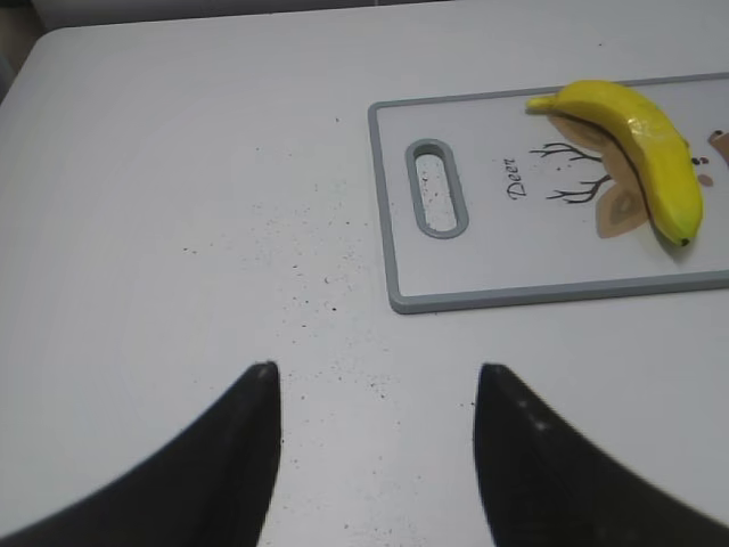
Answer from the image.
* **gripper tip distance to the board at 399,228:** 30.7 cm
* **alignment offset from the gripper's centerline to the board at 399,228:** 2.0 cm to the right, 5.5 cm down
